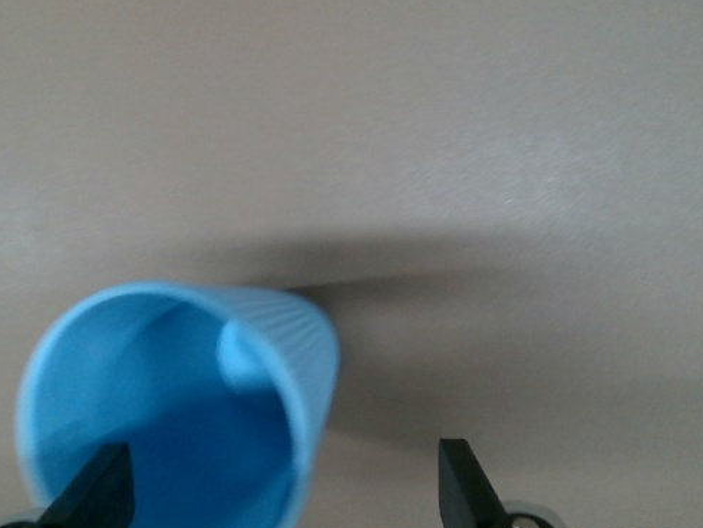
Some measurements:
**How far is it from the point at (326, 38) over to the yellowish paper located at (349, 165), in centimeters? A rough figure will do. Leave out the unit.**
not in view

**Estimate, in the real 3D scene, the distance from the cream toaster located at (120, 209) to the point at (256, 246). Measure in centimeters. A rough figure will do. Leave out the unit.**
cream toaster not found

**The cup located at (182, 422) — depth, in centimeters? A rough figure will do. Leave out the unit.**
21

